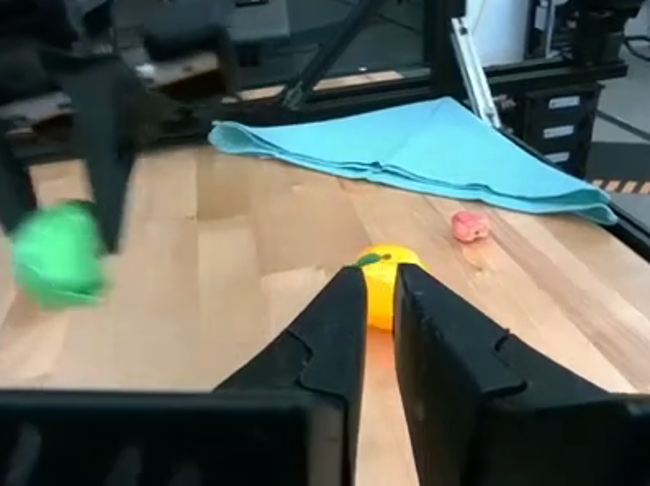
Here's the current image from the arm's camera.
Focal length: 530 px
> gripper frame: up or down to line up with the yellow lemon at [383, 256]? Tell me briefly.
The gripper should go down.
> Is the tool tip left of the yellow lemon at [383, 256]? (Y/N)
Y
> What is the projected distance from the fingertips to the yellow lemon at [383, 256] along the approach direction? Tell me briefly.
Roughly 20.6cm ahead of the tips.
